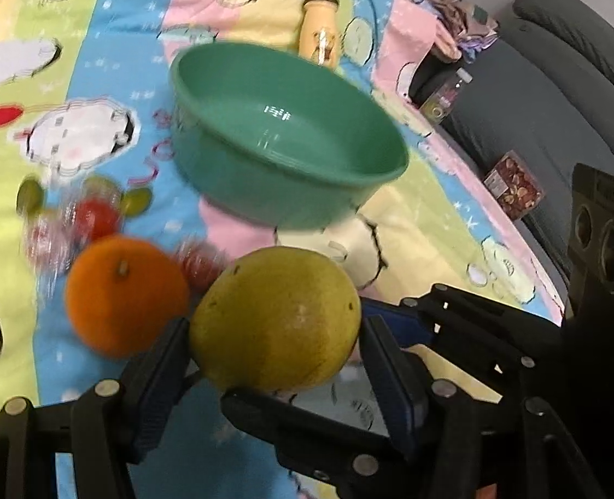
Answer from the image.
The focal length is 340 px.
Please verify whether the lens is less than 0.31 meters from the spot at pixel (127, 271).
yes
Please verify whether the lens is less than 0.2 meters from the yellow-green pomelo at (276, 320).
yes
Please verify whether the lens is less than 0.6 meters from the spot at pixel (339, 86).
yes
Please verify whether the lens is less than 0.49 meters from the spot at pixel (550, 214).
no
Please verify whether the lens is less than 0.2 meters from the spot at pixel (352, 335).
yes
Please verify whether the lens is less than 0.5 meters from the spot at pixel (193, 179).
yes
